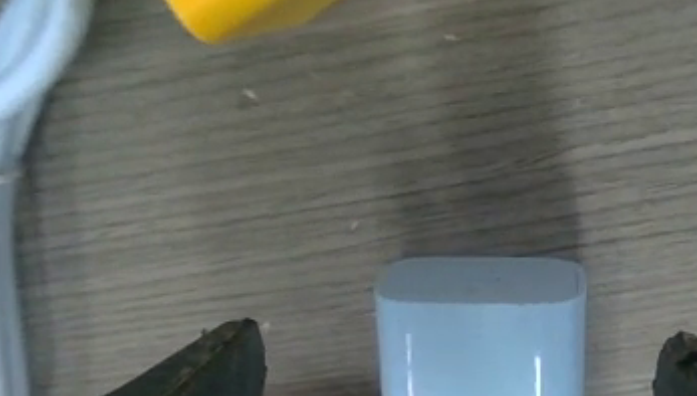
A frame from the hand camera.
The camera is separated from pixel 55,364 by 219 mm.
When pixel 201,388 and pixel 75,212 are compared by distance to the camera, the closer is pixel 201,388.
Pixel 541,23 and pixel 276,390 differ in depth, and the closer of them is pixel 541,23.
